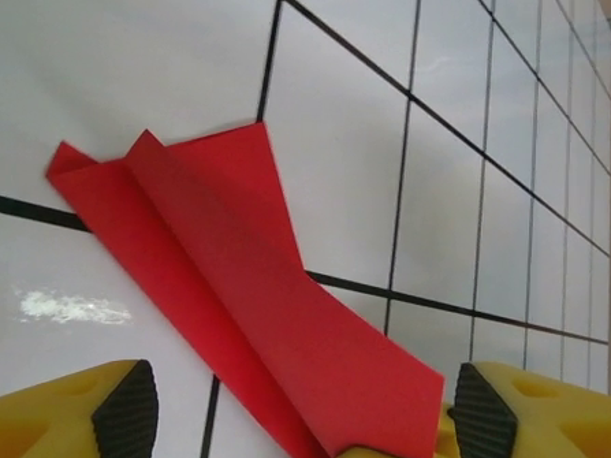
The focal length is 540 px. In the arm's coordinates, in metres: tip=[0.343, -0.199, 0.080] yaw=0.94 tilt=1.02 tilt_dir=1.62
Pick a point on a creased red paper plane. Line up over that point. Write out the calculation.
Creased red paper plane: pixel (189, 216)
Spot straight below the gripper: (87, 339)
Gap right in the image ≈ 0.023 m
Gap up in the image ≈ 0.032 m
Image right, in the arm's axes = (cos(yaw), sin(yaw)) = (cos(0.94), sin(0.94)) = (0.590, 0.808)
Image up, in the arm's axes = (-sin(yaw), cos(yaw)) = (-0.808, 0.590)
Move = gap right * image right + gap up * image up = 0.023 * (0.590, 0.808) + 0.032 * (-0.808, 0.590) = (-0.012, 0.037) m
New position = tip + move = (0.343, -0.199) + (-0.012, 0.037) = (0.331, -0.162) m
Length of the move = sqrt((-0.012)^2 + 0.037^2) = 0.039 m
Lined up already (within 0.02 m)? 0.039 >= 0.02, so no
